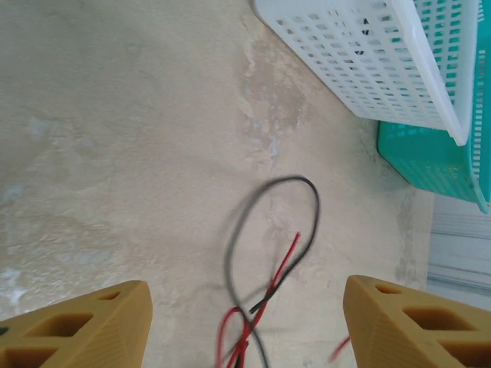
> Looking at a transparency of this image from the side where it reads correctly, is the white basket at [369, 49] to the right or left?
Right.
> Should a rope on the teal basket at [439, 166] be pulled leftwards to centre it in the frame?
Yes.
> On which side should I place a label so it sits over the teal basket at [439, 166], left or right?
Right.
